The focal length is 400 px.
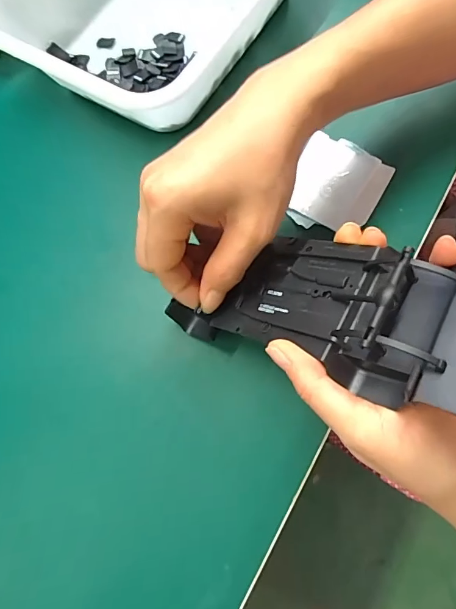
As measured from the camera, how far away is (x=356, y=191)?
29.1 cm

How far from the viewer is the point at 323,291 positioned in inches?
7.98

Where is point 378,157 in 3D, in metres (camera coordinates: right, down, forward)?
(0.121, -0.117, 0.294)

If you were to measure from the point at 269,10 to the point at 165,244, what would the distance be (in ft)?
0.884

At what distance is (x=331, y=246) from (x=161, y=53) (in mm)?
251

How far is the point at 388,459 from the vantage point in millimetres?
161

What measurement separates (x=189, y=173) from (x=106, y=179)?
0.512 ft

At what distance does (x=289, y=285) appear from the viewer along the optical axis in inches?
8.64

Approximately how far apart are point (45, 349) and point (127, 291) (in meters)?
0.070

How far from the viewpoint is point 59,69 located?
28.6cm

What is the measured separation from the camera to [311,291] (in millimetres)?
206

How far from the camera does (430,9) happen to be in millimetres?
199

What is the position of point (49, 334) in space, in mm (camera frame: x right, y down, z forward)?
(-121, 18, 309)

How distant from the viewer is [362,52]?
0.193 metres

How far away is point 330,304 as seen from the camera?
19.6 cm

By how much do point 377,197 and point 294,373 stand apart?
0.577 ft

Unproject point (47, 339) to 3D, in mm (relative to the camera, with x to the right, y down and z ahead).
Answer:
(-122, 22, 308)
